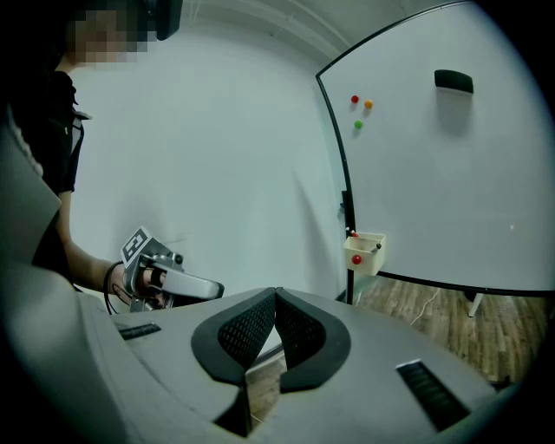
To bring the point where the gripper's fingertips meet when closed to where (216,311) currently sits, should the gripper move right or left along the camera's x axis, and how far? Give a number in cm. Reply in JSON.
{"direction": "left", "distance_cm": 2.8}

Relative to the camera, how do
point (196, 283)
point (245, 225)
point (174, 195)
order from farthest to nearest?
point (245, 225)
point (174, 195)
point (196, 283)

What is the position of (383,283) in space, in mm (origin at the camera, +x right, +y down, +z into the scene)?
(1355, 793, 1322)

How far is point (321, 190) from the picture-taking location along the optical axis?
3.403 ft

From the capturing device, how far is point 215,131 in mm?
596

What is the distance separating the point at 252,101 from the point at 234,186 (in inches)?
25.41

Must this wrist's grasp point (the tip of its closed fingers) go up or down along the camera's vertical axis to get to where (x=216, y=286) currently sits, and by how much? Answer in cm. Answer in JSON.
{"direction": "down", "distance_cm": 2.4}

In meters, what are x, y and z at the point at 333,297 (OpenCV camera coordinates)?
(0.565, 0.773, 1.174)

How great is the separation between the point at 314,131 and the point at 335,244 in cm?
104.5

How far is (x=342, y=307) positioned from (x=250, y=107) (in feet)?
3.425

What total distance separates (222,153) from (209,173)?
0.134m

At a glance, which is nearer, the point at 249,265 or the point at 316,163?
the point at 249,265

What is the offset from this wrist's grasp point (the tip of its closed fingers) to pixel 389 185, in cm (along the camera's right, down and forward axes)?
(35.5, -16.6, 22.2)

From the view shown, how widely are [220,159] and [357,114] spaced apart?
0.649 meters

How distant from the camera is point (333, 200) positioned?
1132mm

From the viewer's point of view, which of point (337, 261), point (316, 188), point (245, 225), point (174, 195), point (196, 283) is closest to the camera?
point (196, 283)

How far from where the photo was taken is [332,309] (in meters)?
0.067

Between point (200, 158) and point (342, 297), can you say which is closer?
point (200, 158)

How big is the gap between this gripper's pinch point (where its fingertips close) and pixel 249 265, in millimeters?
654

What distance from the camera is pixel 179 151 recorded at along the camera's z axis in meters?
0.507

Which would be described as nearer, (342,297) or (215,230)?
(215,230)

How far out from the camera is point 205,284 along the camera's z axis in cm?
13.5

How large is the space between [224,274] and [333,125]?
0.859 metres

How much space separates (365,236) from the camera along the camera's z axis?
43.1 centimetres

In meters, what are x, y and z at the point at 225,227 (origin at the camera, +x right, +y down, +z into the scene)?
(-0.268, 0.032, 0.644)

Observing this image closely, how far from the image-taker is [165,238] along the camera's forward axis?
0.489 metres

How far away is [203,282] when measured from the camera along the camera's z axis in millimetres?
135
